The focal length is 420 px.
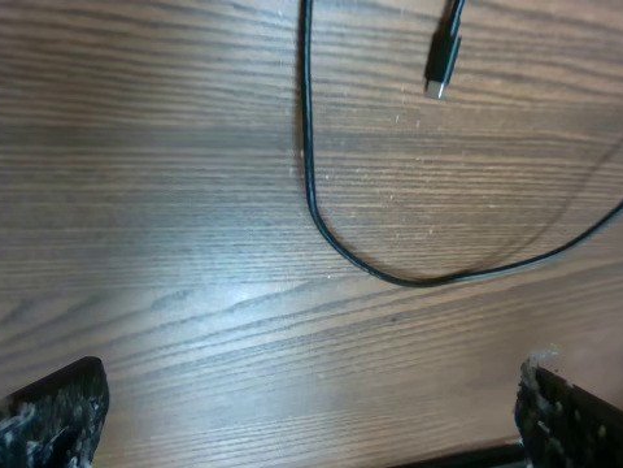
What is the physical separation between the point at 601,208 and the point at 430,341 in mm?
149

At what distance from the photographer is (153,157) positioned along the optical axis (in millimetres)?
201

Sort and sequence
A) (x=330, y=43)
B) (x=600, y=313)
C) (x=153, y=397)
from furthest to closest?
(x=600, y=313)
(x=153, y=397)
(x=330, y=43)

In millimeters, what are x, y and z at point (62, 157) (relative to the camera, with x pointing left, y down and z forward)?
(113, -34, 192)

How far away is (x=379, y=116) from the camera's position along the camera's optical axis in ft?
0.712

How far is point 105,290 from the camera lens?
227mm

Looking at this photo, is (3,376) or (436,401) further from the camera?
(436,401)

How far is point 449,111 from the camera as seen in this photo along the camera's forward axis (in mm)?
224

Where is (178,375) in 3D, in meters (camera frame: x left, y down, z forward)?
(0.083, 0.088, 0.265)

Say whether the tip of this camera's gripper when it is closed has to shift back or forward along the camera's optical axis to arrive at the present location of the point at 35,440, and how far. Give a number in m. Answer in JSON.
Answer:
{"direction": "back", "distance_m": 0.023}

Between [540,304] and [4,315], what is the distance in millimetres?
346

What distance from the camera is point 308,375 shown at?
292mm

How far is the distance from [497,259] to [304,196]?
5.73 inches

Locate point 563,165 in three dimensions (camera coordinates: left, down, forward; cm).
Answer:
(-15.7, -4.3, 25.9)

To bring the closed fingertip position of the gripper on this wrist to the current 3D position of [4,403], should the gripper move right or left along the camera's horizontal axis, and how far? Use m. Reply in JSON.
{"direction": "left", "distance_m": 0.051}

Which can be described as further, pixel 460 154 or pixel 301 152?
pixel 460 154

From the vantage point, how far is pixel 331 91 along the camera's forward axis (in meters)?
0.205

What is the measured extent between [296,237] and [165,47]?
0.114 m

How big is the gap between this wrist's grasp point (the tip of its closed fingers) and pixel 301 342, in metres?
0.185

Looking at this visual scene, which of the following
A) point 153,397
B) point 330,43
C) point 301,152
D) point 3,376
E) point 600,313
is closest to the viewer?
point 330,43

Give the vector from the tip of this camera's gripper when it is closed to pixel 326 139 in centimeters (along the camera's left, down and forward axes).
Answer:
(-0.7, -8.2, 12.1)

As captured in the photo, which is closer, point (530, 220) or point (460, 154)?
point (460, 154)

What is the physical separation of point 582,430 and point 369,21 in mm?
182

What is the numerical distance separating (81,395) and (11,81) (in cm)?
15.1

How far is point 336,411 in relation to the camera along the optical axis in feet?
1.040

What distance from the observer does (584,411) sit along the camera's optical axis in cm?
7.3

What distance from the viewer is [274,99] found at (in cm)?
20.1
